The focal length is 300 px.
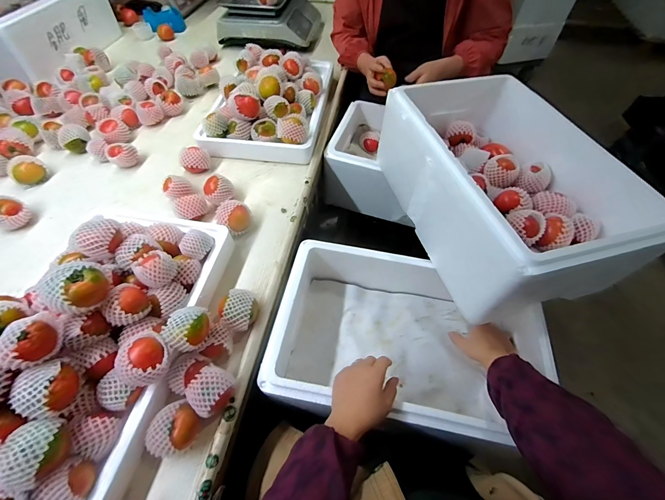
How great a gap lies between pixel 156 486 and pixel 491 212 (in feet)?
1.954

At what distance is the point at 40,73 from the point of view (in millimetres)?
956

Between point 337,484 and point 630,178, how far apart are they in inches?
24.14

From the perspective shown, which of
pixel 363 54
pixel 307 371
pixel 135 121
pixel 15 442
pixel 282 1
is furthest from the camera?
pixel 282 1

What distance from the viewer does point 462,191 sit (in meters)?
0.456

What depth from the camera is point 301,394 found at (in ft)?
1.524

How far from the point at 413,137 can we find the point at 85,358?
631mm

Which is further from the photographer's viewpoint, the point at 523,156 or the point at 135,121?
the point at 135,121

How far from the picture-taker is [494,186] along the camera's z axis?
61.3 cm

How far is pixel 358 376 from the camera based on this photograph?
434mm

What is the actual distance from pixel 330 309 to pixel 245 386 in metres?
0.257

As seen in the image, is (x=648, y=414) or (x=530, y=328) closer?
(x=530, y=328)

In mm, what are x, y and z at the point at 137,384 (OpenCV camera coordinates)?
(-264, 183, 404)

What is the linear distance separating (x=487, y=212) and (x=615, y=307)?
1.498m

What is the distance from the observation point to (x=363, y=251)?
0.614 m

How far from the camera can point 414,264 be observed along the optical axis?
0.589m

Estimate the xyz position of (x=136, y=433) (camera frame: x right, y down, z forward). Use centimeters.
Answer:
(-26.6, 25.0, 40.6)

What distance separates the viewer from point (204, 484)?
39.2 centimetres

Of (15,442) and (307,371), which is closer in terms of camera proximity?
(15,442)

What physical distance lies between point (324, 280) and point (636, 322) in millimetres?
1567

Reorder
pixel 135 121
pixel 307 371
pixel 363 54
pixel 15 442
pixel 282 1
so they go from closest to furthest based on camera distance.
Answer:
pixel 15 442, pixel 307 371, pixel 135 121, pixel 363 54, pixel 282 1

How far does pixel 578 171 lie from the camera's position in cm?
54.7

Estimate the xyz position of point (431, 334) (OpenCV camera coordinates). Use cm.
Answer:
(20.6, 17.7, 61.9)
